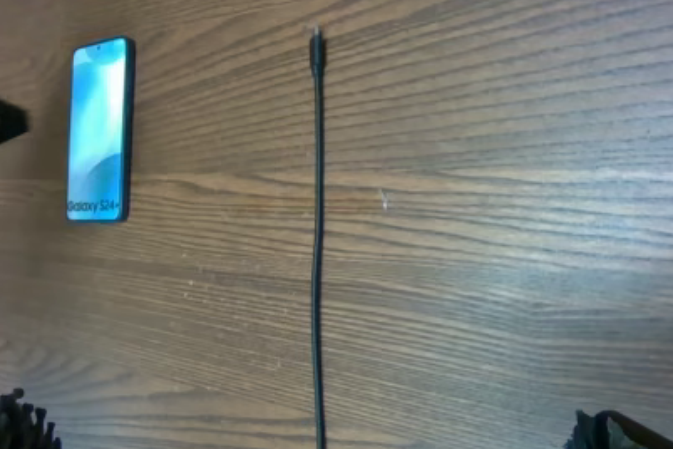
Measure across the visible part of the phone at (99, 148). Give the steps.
Real size ≈ 15.6 cm
Opposite edges: (97, 220), (104, 41)
Size in the image = √((104 - 97)² + (220 - 41)²) = 179 px
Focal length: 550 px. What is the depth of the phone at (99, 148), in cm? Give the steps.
Distance from the camera = focal length × real size / size in the image = 550 × 15.6 / 179 = 47.9 cm
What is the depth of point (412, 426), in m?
0.33
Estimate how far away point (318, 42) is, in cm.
36.7
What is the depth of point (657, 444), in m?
0.08
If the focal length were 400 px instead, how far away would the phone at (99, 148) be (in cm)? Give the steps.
Distance from the camera = focal length × real size / size in the image = 400 × 15.6 / 179 = 34.9 cm
